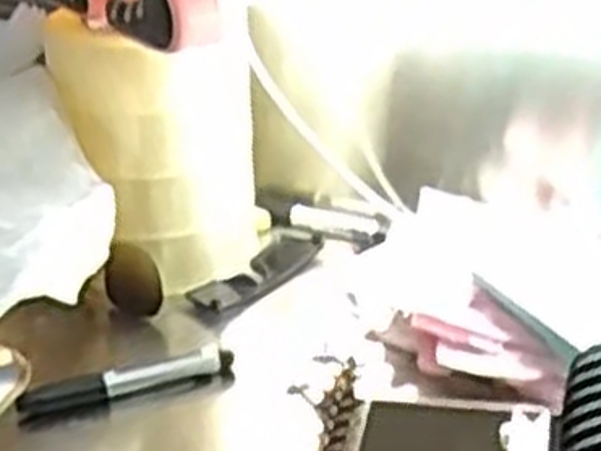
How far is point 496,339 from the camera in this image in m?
0.74

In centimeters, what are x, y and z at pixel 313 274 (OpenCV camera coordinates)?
(0.9, 3.5, 89.1)

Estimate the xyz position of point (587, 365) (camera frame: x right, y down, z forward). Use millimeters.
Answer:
(130, 64, 574)

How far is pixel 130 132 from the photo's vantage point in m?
0.81

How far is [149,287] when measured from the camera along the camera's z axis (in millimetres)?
847

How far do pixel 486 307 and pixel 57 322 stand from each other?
0.28 metres

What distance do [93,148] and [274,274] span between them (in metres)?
0.16

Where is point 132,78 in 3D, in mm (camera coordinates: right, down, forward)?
(-107, -93, 780)

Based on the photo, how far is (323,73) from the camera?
99.5cm

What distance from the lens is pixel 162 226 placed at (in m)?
0.86

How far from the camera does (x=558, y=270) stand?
2.614 ft

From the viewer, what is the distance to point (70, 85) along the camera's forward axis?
822 mm

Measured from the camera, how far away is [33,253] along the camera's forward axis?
69.7cm

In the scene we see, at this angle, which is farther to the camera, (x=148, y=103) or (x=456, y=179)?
(x=456, y=179)

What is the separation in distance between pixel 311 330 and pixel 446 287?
101mm

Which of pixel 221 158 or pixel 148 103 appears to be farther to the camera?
pixel 221 158

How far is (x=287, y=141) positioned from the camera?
1.01 m

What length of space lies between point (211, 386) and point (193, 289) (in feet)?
0.30

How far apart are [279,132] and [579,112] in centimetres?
23.9

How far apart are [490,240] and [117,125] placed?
0.830 ft
